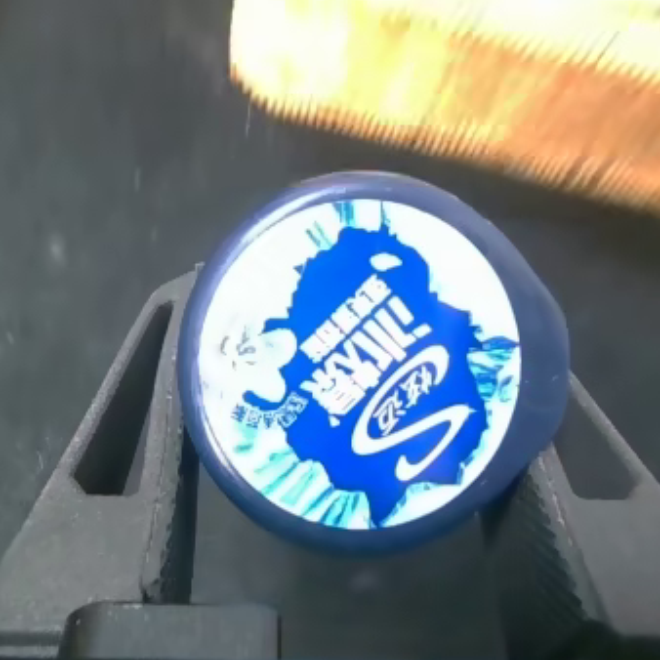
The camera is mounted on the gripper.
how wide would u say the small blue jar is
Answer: 1.9 in
